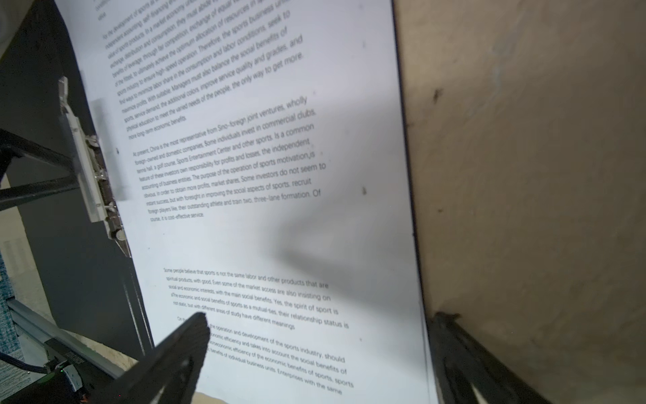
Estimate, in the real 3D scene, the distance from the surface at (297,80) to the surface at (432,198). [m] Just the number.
0.074
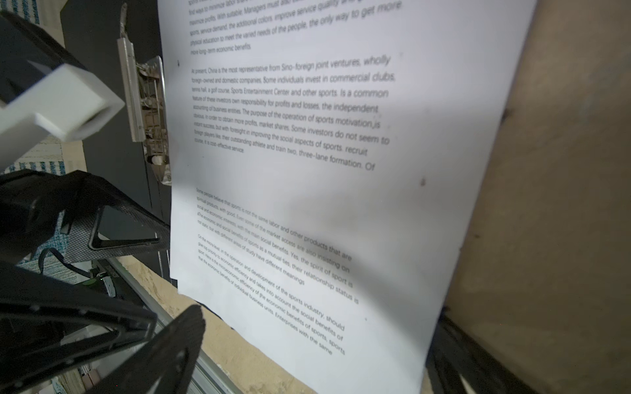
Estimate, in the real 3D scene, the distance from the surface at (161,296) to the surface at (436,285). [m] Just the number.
0.303
